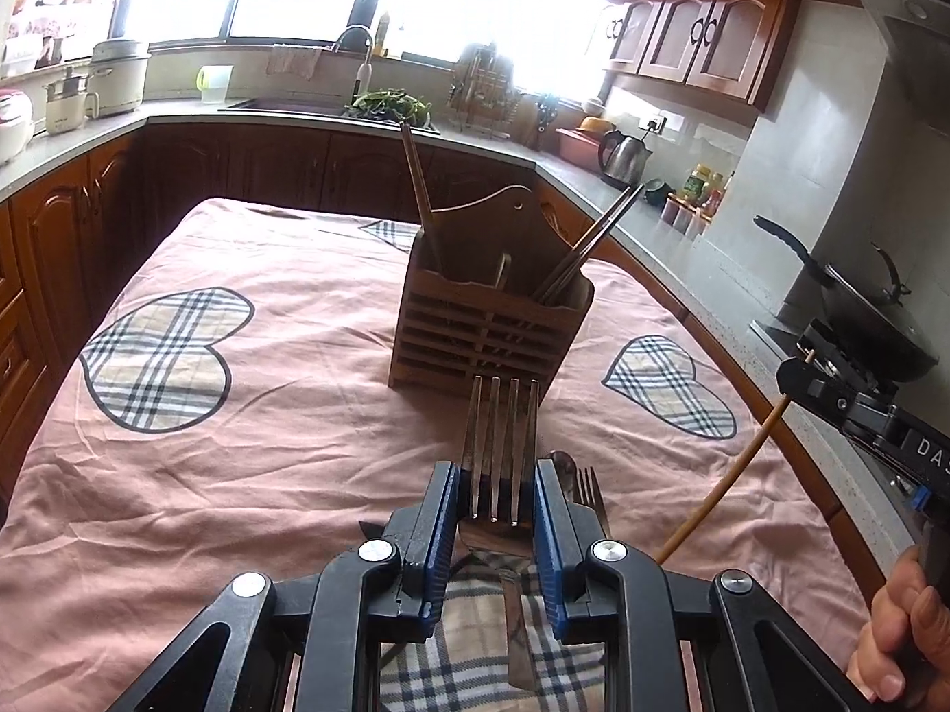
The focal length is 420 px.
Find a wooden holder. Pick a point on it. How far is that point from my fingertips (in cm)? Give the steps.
Where the fingertips would meet: pixel (489, 474), depth ≈ 13.1 cm
Wooden holder: pixel (459, 327), depth ≈ 34.0 cm
Forward = object depth - fingertip depth = 34.0 - 13.1 = 20.9 cm
Right of the fingertips ≈ -2.4 cm
Down from the fingertips ≈ -6.4 cm
Straight-line distance = sqrt(forward^2 + right^2 + down^2) = sqrt(20.9^2 + (-2.4)^2 + (-6.4)^2) = 22.0 cm
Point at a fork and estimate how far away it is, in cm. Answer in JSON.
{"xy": [584, 491], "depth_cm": 32.9}
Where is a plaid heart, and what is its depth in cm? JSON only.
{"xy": [653, 370], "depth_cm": 53.1}
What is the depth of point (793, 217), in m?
0.767
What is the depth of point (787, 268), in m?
0.794
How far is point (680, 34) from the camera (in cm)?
100.3
